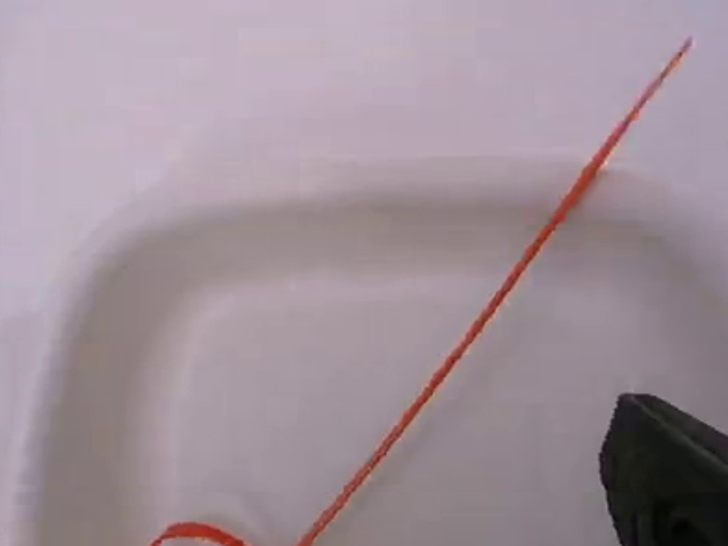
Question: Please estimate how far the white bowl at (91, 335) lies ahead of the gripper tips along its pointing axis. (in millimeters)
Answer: 111 millimeters

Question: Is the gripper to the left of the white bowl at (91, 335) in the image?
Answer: Nope

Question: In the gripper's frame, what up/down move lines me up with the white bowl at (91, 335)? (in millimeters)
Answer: Down by 71 millimeters

